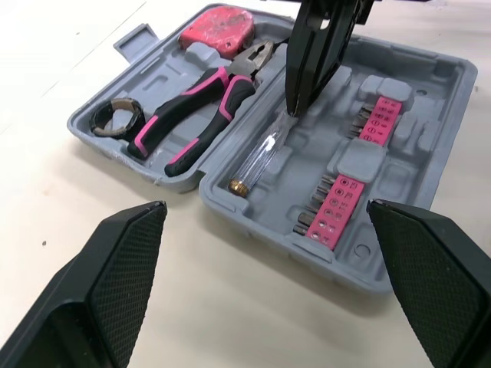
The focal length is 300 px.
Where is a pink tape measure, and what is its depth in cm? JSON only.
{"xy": [221, 23], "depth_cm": 28.6}
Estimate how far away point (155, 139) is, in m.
0.22
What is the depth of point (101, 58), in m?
0.33
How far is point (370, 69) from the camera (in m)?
0.25
